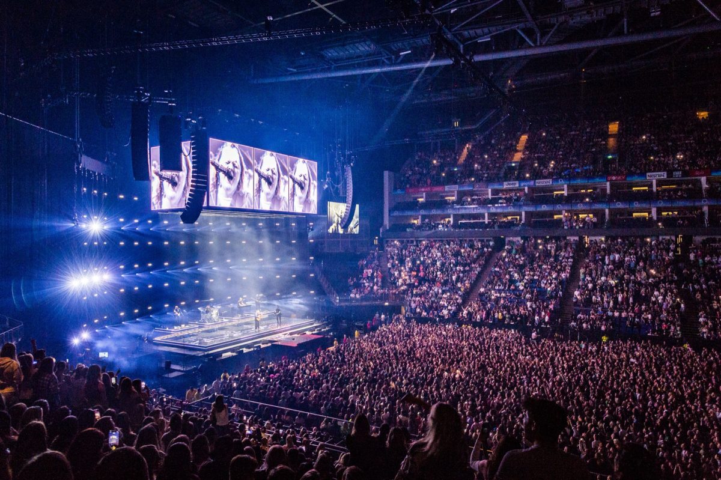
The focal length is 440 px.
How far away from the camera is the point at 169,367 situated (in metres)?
15.9

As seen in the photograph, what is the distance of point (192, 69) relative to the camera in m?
18.6

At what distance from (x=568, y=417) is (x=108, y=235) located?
16947 mm

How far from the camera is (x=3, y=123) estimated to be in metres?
11.9

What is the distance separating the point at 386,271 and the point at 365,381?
64.0 ft

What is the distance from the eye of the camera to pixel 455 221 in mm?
35719

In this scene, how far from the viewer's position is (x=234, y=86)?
2095cm

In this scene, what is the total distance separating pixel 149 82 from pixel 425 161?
77.7 feet

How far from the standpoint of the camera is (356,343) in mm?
16641

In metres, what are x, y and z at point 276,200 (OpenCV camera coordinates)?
(-4.01, -1.87, 21.20)

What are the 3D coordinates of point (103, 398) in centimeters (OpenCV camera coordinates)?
(-328, 203, 566)

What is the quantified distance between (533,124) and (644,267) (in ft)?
48.8

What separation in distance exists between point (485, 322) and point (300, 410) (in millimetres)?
13870

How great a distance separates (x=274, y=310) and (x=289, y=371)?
12718 mm

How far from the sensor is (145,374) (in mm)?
16281

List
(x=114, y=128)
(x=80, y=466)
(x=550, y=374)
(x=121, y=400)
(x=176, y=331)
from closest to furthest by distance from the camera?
1. (x=80, y=466)
2. (x=121, y=400)
3. (x=550, y=374)
4. (x=114, y=128)
5. (x=176, y=331)

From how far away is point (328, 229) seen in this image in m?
29.4

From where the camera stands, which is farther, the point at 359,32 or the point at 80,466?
the point at 359,32

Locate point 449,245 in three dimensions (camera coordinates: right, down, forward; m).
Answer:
(6.31, 0.39, 31.58)

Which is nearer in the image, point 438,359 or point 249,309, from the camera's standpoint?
point 438,359

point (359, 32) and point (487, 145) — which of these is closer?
point (359, 32)

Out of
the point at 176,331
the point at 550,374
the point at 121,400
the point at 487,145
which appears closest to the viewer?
the point at 121,400

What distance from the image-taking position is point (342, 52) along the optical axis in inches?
752
